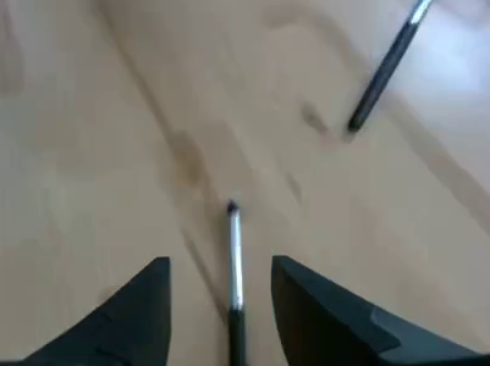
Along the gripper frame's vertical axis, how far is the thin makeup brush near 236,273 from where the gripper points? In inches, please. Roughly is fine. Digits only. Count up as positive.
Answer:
-1
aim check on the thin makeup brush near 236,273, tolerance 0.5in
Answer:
no
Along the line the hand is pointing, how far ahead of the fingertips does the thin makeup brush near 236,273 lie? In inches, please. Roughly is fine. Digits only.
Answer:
2
